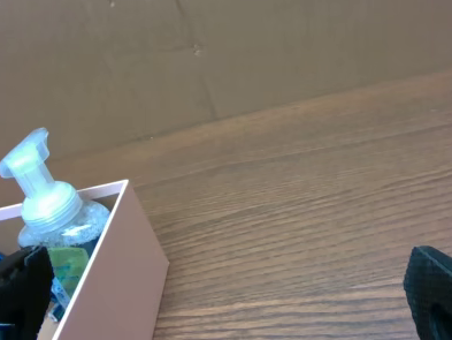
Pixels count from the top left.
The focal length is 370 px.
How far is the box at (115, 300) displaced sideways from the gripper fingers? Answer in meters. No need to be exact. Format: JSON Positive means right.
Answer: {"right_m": -0.08}
